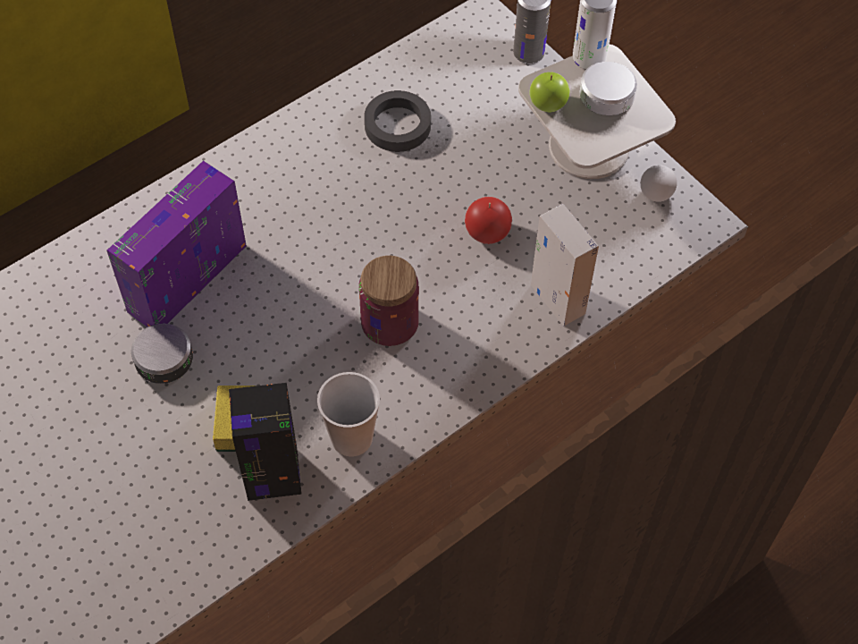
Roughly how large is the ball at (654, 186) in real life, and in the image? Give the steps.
Real size ≈ 5.6 cm
Edges: (645, 196), (671, 170)
Size in pixels = √((671 - 645)² + (196 - 170)²) = 37 px
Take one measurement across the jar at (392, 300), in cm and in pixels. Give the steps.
Real size ≈ 8.3 cm
Edges: (359, 300), (418, 300)
Size in pixels = 418 - 359 = 59 px
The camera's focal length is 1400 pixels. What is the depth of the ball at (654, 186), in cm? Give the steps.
Depth = focal length × real size / size in pixels = 1400 × 5.6 / 37 = 211.9 cm
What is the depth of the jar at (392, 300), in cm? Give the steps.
Depth = focal length × real size / size in pixels = 1400 × 8.3 / 59 = 196.9 cm
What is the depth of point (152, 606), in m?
1.849
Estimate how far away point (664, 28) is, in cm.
353.3
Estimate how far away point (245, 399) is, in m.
1.791
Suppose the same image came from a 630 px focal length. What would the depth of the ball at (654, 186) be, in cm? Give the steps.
Depth = focal length × real size / size in pixels = 630 × 5.6 / 37 = 95.4 cm
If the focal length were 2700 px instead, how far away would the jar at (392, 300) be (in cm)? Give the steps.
Depth = focal length × real size / size in pixels = 2700 × 8.3 / 59 = 379.8 cm
